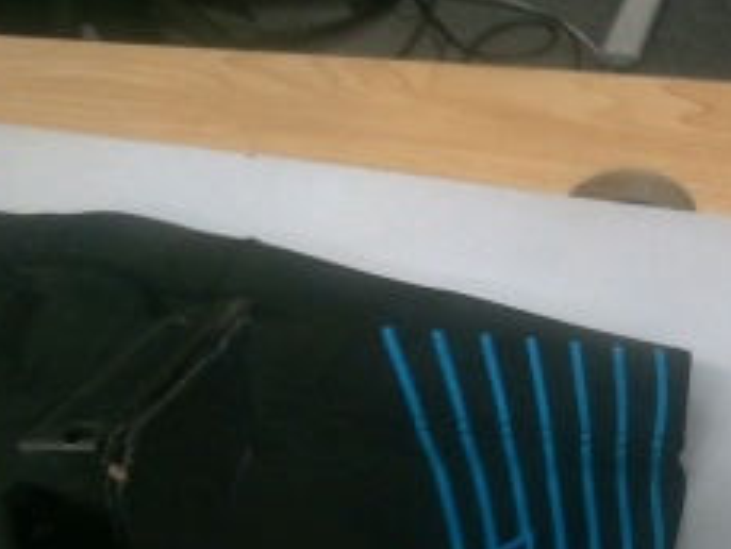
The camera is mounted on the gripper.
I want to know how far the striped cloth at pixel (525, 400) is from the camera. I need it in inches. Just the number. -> 6.8
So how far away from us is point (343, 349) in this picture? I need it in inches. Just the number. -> 7.8
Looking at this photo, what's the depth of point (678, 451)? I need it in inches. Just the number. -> 6.4
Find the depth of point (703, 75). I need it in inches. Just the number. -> 45.7
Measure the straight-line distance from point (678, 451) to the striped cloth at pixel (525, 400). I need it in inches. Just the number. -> 1.6
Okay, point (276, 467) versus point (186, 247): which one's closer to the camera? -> point (276, 467)
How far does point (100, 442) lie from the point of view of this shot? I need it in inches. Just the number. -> 2.5
